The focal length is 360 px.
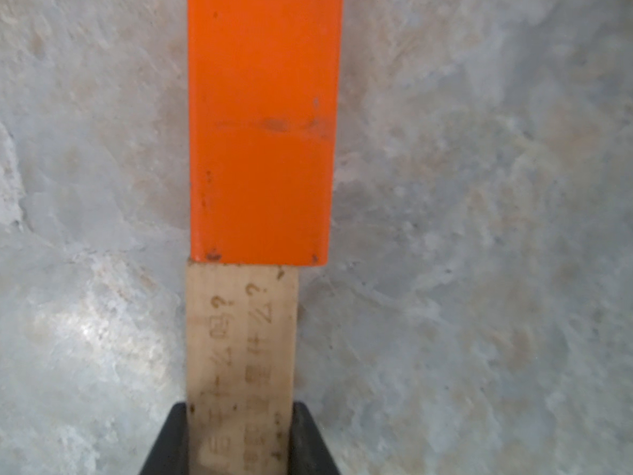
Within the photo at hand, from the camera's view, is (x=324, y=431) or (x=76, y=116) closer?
(x=76, y=116)

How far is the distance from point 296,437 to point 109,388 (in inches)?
2.14

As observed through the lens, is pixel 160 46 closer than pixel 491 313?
Yes

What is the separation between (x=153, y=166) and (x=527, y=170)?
89mm

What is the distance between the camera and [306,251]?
0.08m

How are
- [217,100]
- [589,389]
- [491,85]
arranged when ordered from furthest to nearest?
[589,389], [491,85], [217,100]

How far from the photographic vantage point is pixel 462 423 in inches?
4.31

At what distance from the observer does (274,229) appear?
0.243 feet

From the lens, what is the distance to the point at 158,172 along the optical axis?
0.08 m

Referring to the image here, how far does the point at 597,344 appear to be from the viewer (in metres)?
0.11

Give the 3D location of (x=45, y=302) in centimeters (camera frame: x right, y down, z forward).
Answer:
(-7.4, 1.7, 8.6)

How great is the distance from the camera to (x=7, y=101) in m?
0.07

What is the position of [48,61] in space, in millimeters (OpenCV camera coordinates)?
(-63, -39, 73)

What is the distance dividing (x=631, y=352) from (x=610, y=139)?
0.05 metres

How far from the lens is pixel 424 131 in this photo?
89 mm

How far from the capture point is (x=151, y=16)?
7.4cm

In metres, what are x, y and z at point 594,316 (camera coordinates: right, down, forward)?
(0.066, 0.018, 0.106)

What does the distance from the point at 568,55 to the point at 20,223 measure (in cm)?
13.5

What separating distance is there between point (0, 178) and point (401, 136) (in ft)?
0.33

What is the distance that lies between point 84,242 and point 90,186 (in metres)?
0.01

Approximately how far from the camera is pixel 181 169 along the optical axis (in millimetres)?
83

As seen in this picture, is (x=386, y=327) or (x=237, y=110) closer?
(x=237, y=110)

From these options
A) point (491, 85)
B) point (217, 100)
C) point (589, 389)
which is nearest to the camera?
point (217, 100)
